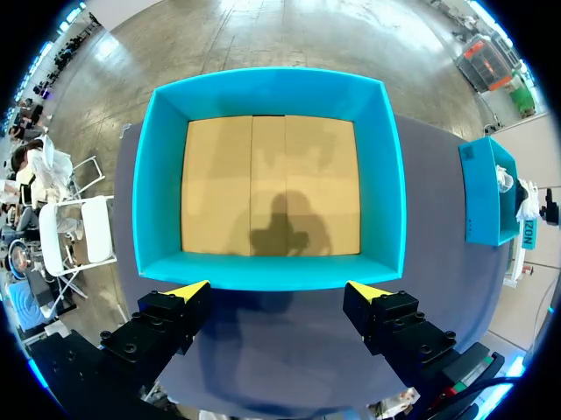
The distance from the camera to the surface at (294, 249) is 0.34 m.
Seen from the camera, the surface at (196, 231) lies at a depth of 0.34 m.
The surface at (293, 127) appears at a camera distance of 0.34 m.
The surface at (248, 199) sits 0.34 m from the camera.
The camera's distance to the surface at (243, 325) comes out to 0.34 m.
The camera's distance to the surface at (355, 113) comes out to 0.30 m.
